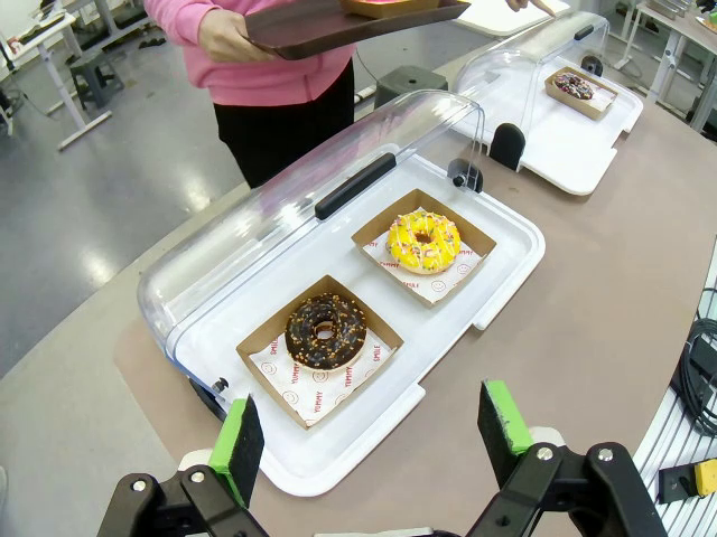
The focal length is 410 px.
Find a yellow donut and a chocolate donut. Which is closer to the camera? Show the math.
Yellow donut: at (424, 239), depth ≈ 52.1 cm
Chocolate donut: at (327, 312), depth ≈ 46.3 cm
Depths: 46.3 < 52.1
Closer: chocolate donut
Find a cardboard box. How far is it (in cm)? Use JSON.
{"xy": [417, 198], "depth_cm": 56.2}
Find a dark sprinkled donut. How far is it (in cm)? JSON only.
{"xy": [568, 83], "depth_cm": 71.1}
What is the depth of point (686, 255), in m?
0.515
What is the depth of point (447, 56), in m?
2.456
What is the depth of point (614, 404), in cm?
40.9
